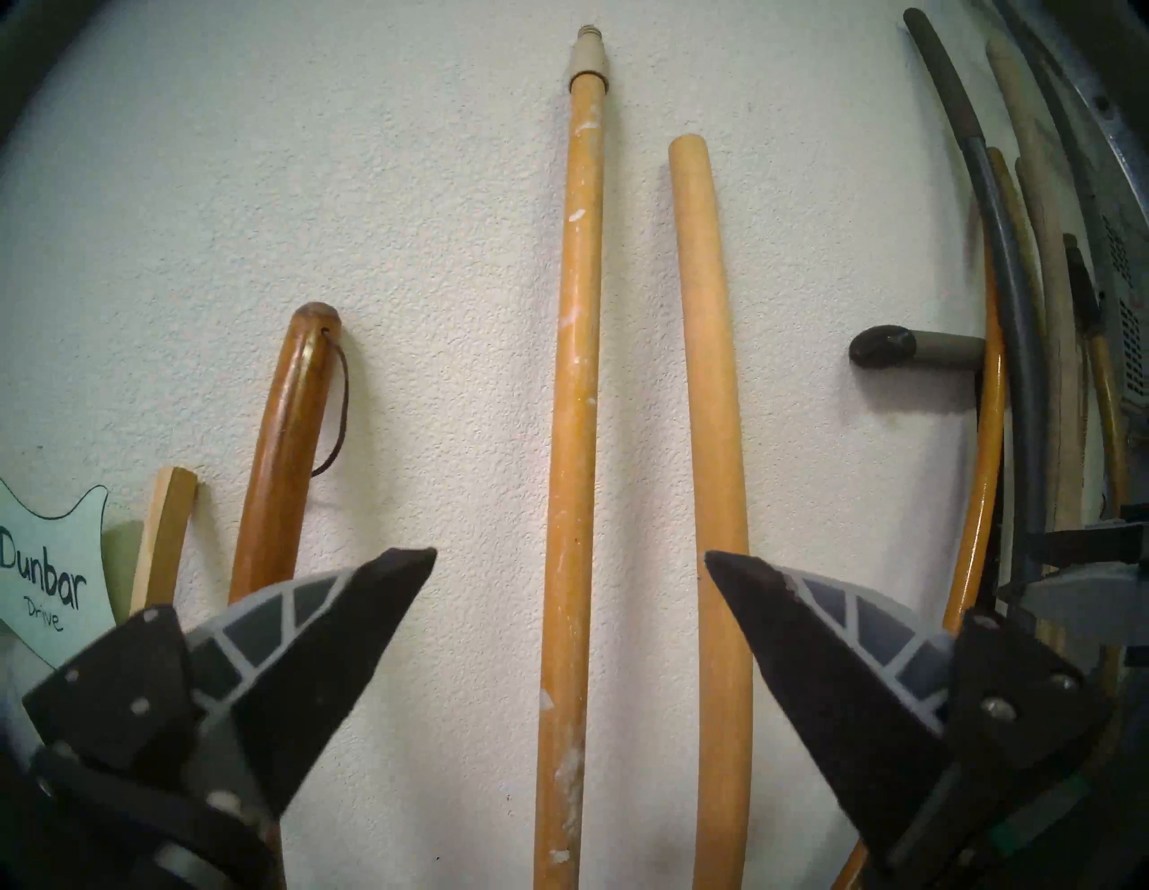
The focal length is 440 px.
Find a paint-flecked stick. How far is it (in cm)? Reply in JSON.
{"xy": [574, 372], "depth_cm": 22.9}
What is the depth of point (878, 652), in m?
0.064
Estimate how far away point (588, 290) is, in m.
0.240
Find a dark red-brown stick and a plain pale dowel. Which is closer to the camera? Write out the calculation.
Dark red-brown stick: pixel (280, 434), depth ≈ 21.6 cm
Plain pale dowel: pixel (708, 372), depth ≈ 26.2 cm
Compare the depths: 21.6 < 26.2
Answer: dark red-brown stick
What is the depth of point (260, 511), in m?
0.201
